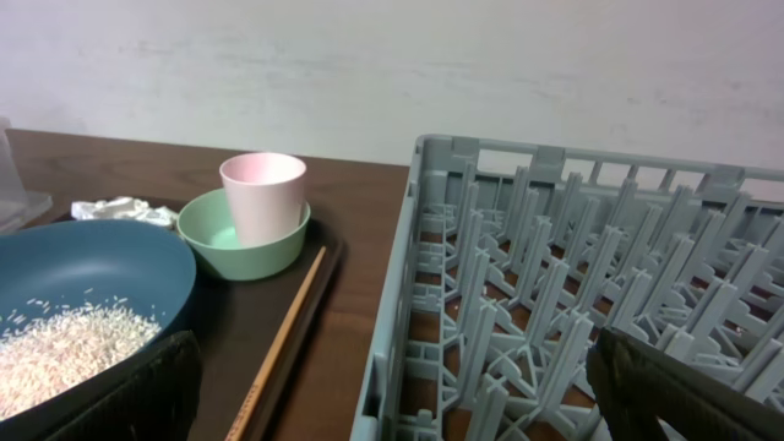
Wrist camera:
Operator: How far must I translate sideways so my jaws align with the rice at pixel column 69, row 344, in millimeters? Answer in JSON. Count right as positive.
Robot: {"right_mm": -228}
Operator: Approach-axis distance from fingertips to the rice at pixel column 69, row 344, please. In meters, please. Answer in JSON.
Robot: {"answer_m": 0.143}
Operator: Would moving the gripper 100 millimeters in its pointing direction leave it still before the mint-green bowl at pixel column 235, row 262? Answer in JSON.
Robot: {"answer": true}
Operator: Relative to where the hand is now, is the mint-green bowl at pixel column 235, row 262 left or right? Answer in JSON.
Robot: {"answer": "left"}
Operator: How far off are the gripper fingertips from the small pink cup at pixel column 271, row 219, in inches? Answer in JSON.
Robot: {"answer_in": 11.0}
